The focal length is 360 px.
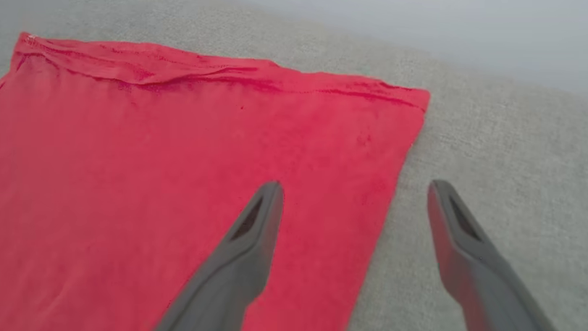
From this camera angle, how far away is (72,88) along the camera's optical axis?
324 mm

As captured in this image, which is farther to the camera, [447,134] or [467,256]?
[447,134]

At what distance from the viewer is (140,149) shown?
10.93 inches

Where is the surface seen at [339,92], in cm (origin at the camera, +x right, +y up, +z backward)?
(3.6, 5.7, -27.7)

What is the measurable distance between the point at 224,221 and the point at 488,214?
0.546 feet

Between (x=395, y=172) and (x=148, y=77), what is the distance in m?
0.218

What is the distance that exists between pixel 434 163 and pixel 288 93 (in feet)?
0.410

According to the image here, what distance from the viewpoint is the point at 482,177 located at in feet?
0.753

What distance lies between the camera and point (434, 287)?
0.202 metres

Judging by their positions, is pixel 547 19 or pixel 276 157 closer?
pixel 276 157

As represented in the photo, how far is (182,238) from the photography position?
0.787ft

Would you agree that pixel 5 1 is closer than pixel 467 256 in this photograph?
No

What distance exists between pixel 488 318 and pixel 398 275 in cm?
15.1

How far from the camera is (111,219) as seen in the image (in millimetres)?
255

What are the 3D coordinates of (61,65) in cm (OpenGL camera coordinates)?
(-20.5, 8.9, -33.8)

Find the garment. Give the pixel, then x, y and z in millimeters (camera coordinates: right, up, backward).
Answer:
(137, 195), at (-104, -19, -260)

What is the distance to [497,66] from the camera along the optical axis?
0.414 m

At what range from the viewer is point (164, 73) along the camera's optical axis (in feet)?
1.020
